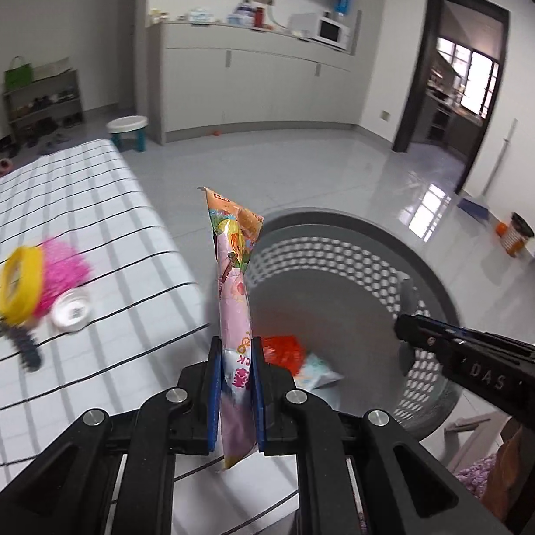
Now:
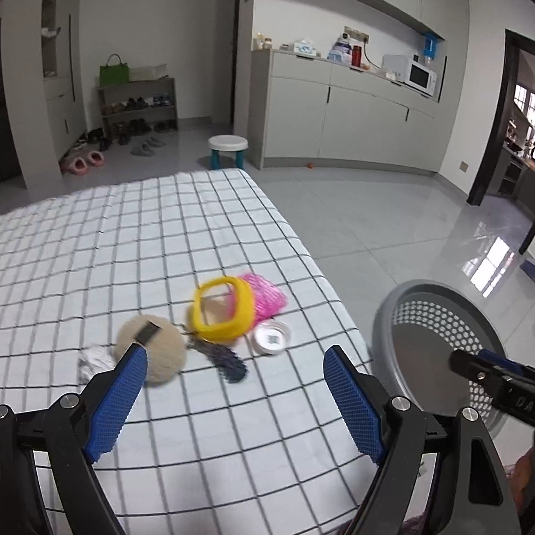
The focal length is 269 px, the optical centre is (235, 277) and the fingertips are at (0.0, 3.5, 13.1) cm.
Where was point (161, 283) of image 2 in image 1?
out of view
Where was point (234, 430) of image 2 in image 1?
[29, 430]
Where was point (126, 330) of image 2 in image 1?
out of view
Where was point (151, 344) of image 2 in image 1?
out of view
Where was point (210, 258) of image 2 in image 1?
[38, 234]
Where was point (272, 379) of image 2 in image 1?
[71, 363]
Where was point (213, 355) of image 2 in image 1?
[15, 340]
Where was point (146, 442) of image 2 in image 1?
out of view
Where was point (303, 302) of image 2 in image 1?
[122, 262]
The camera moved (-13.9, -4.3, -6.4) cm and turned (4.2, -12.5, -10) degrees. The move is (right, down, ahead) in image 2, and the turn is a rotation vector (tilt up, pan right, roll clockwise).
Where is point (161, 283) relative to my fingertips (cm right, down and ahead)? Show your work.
In image 1: out of view, so can't triangulate
Estimated depth ≈ 34.6 cm
Right of the camera ≈ -9.9 cm
Down from the camera ≈ 0.9 cm
From the fingertips = (right, down, depth) − fingertips = (-9.9, 0.9, 34.6) − (0.0, 3.5, 13.1) = (-9.9, -2.6, 21.5) cm
Between the fingers? no
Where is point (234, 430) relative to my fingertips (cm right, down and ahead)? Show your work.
In image 1: (29, 430)
Lens distortion: too large to triangulate
Estimated depth ≈ 22.0 cm
Right of the camera ≈ -0.1 cm
Down from the camera ≈ 14.2 cm
From the fingertips = (right, down, depth) − fingertips = (-0.1, 14.2, 22.0) − (0.0, 3.5, 13.1) = (-0.1, 10.7, 8.9) cm
Between the fingers? no
